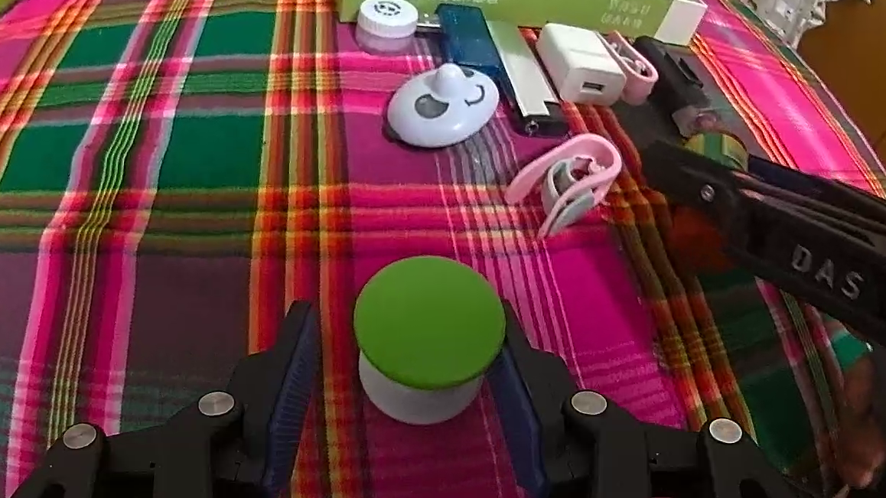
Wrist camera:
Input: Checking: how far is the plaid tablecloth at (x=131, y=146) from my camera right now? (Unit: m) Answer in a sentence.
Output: The plaid tablecloth at (x=131, y=146) has a depth from the camera of 0.157 metres.
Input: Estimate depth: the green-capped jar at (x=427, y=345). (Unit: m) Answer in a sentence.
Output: The z-distance from the camera to the green-capped jar at (x=427, y=345) is 0.094 metres.
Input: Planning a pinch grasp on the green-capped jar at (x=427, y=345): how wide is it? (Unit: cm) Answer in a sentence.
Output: Measured across, the green-capped jar at (x=427, y=345) comes to 3.1 centimetres.
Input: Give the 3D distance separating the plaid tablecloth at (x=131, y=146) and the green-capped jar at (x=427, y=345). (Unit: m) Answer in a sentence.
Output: A string stretched from the plaid tablecloth at (x=131, y=146) to the green-capped jar at (x=427, y=345) would measure 0.133 metres.
